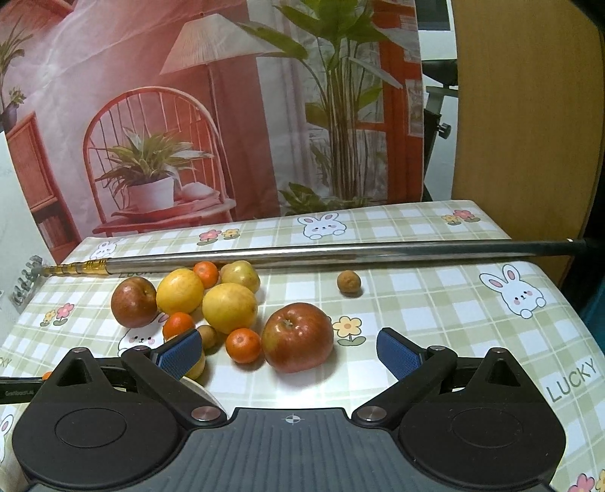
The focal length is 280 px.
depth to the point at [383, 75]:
525 mm.
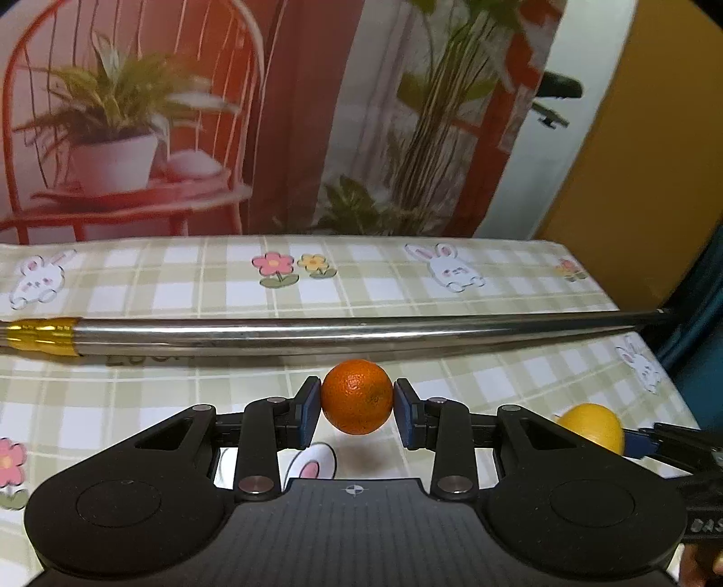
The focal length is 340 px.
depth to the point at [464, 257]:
418 mm.
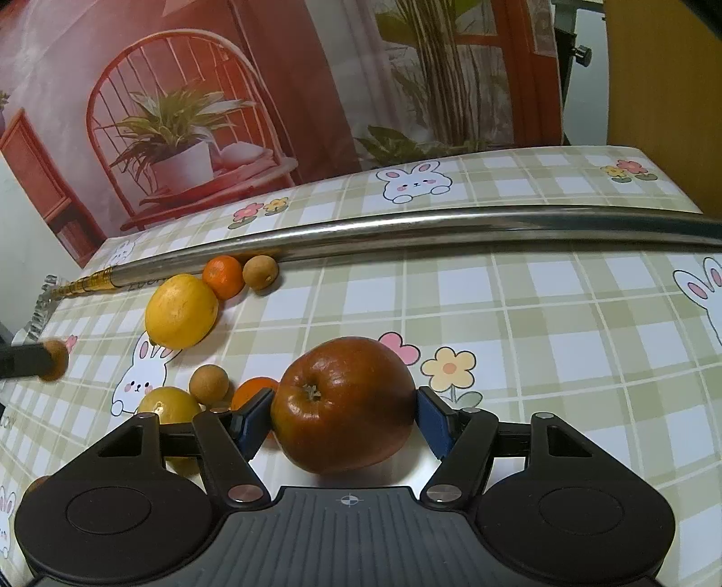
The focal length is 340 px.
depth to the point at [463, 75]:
418 mm.
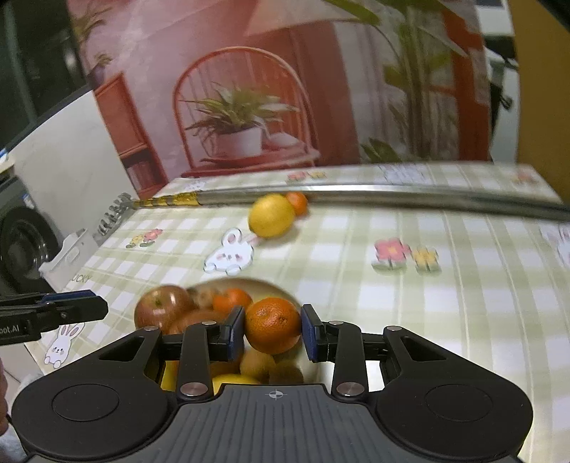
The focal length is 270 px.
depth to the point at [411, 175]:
414 mm.
